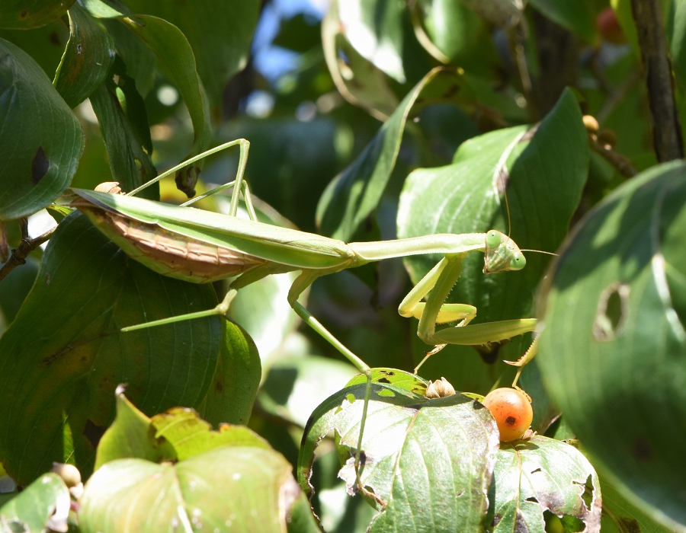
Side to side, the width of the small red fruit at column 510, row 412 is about 0.010 meters.
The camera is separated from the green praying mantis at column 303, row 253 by 0.226 meters.
